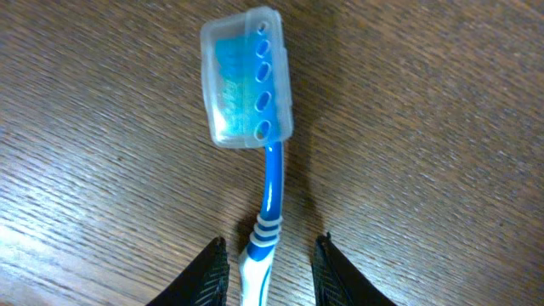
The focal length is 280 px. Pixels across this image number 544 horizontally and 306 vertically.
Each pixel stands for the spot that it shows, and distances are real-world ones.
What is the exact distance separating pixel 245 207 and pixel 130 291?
57 millimetres

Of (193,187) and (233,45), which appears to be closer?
(233,45)

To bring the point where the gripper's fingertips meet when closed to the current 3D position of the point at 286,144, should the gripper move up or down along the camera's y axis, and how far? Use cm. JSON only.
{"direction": "up", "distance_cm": 3.7}

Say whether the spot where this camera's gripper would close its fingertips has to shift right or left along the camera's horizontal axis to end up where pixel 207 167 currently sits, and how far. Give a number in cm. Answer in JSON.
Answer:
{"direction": "left", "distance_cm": 2.2}

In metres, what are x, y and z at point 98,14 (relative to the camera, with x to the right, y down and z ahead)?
(-0.057, -0.045, 0.089)

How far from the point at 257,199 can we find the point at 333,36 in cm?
6.0

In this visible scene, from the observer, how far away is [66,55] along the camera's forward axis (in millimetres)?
91

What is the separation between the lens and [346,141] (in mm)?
94

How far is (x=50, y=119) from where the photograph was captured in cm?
9.5

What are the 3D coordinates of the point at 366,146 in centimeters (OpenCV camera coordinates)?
(3.2, -0.2, 9.4)

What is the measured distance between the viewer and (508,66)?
0.289 feet

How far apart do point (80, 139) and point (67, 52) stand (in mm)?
29

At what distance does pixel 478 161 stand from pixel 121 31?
0.418 feet

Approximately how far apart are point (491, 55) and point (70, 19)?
137 millimetres

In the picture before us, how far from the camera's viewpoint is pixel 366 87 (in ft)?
0.297

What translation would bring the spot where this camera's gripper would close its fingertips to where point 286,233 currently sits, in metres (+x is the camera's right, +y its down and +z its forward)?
(0.006, -0.005, 0.005)

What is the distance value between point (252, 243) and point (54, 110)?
83 millimetres

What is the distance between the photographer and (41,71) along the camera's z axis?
0.093 m

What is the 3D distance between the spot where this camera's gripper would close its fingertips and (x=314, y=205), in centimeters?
2.2

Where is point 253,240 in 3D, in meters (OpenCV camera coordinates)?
(-0.007, 0.031, 0.097)

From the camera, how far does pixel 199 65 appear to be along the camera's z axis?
0.298ft

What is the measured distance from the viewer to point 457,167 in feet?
0.310

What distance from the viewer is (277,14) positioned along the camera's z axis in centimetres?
8.5
